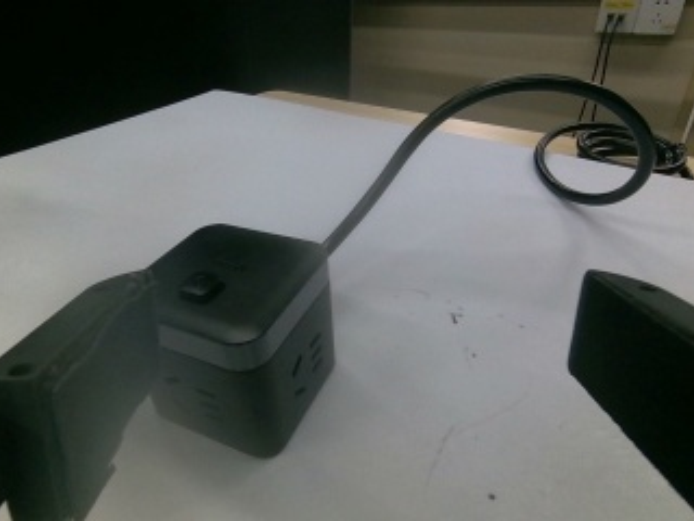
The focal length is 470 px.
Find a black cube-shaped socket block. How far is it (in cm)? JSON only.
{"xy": [241, 296], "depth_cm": 15.1}
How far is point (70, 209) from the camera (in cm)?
34.7
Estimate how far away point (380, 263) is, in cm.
26.0
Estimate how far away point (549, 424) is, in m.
0.17
